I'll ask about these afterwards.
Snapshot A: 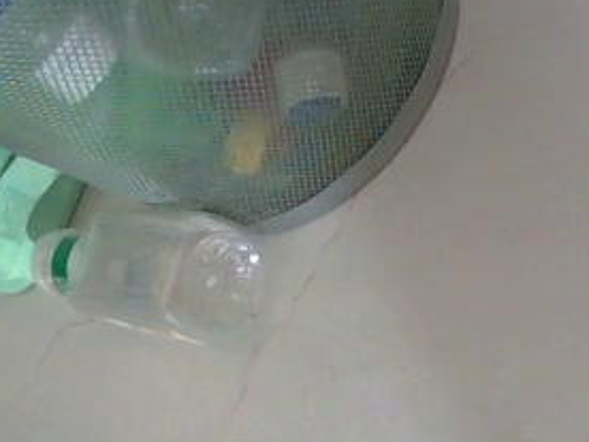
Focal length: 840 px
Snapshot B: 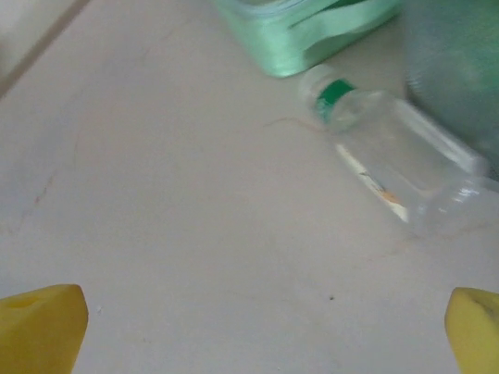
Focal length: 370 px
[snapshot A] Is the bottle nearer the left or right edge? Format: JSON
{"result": "left"}
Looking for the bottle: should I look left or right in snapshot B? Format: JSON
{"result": "right"}
